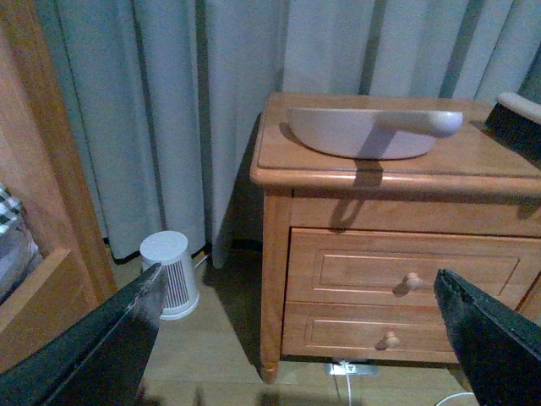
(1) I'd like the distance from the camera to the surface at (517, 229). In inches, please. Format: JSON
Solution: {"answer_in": 18.0}
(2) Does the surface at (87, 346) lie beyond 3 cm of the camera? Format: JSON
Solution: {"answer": true}
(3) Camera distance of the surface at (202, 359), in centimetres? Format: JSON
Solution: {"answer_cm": 74.8}
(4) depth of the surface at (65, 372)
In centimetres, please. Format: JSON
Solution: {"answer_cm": 6.3}
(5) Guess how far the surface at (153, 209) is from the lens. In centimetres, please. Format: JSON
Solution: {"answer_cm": 95.5}
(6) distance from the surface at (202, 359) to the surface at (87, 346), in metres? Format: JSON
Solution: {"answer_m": 0.755}
